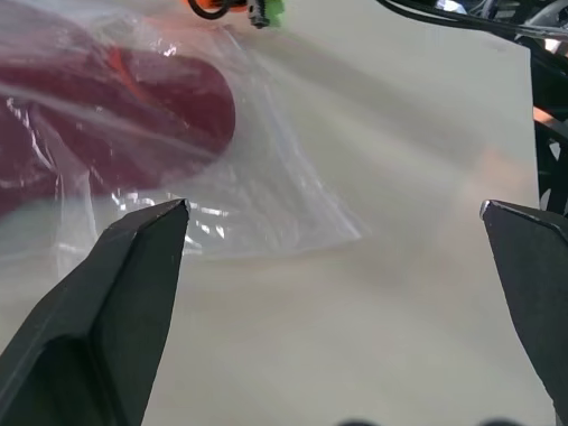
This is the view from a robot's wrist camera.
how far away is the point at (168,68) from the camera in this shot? 26.9 centimeters
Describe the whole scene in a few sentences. Two dark gripper fingers reach in from the left and right over a pale, smooth surface. A clear plastic bag holding something dark red lies at the upper left. Black cables and machinery are visible at the upper right, with a small orange and green item at the top edge.
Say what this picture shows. It shows a robot gripper's view of a light-coloured surface with a dark red item in transparent plastic beside the open fingers.
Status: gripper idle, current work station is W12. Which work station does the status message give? Work station W12
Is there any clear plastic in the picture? Yes, there is clear plastic in the picture.
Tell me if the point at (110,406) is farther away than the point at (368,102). no
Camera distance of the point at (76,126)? 19.4 centimeters
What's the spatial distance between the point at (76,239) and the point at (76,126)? 5.0 centimeters
